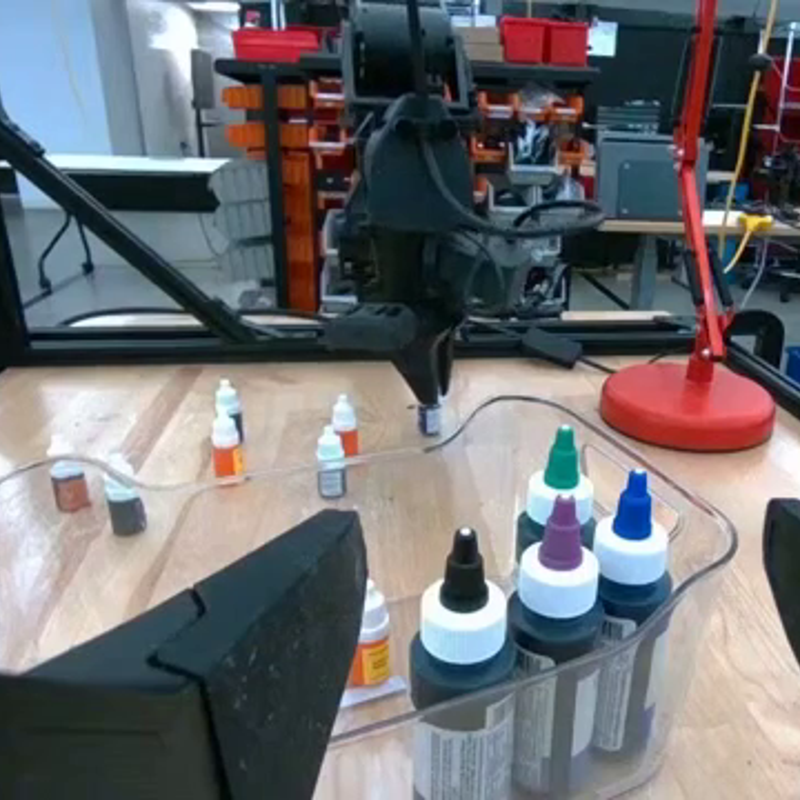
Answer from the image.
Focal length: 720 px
Input: Which object is farther from the gripper's fingertips in 3D space, the small dark bottle located at (556, 618) or the white cap located at (463, 634)?
Output: The small dark bottle.
Input: Horizontal direction for moving the small blue-tipped bottle located at (632, 536) to the white cap located at (463, 634)? (left/right)
Output: Left.
Input: The gripper should line up with the small blue-tipped bottle located at (632, 536). Does that mean moving down or up in the image?
Output: Down.
Input: If the camera-carrying gripper advances 0.3m, do the fingertips stop short of the point even with the small blue-tipped bottle located at (632, 536)? Answer yes or no.
Output: No.
